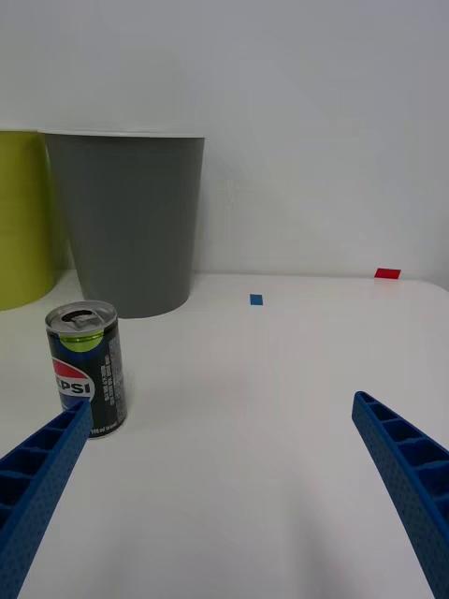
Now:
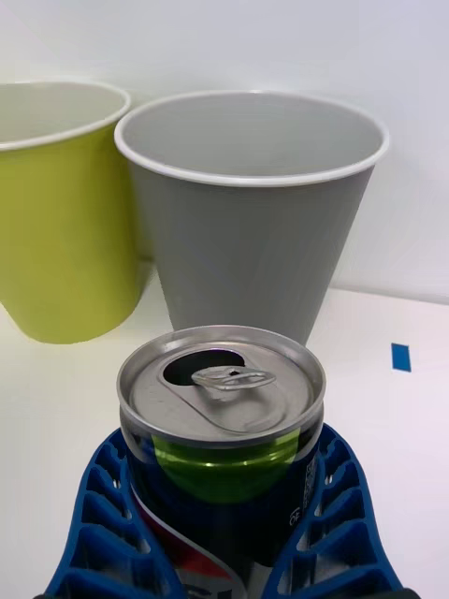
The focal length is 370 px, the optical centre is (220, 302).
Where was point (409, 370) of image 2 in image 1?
[261, 304]
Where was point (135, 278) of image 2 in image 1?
[49, 265]
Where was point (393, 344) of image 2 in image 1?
[251, 294]
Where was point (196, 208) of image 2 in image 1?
[91, 154]
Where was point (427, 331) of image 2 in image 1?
[274, 287]
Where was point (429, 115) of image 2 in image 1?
[239, 141]
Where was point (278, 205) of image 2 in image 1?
[138, 150]
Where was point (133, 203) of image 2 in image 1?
[48, 201]
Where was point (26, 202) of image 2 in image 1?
out of view
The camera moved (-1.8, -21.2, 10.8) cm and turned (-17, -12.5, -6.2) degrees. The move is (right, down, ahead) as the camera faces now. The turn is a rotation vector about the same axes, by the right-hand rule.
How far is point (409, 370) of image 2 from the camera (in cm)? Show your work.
In image 1: (261, 304)
Lens distortion: small
With the camera's turn undone = (261, 304) rotated by (17, 12.5, 6.2) degrees = (356, 198)
Disparity in y = 198 − 370 = -172 px
Pixels from centre = 198 − 302 = -104 px
Depth = (focal length × move down − pixels from centre × move ahead) / disparity = (370 × (-21.2) − (-104) × 10.8) / (-172) = (-7844 − (-1123.2)) / (-172) = -6720.8 / (-172) = 39.1 cm
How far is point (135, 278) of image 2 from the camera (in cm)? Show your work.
In image 1: (49, 265)
Lens distortion: small
With the camera's turn undone = (49, 265) rotated by (17, 12.5, 6.2) degrees = (141, 140)
Disparity in y = 140 − 278 = -138 px
Pixels from centre = 140 − 302 = -162 px
Depth = (focal length × move down − pixels from centre × move ahead) / disparity = (370 × (-21.2) − (-162) × 10.8) / (-138) = (-7844 − (-1749.6)) / (-138) = -6094.4 / (-138) = 44.2 cm
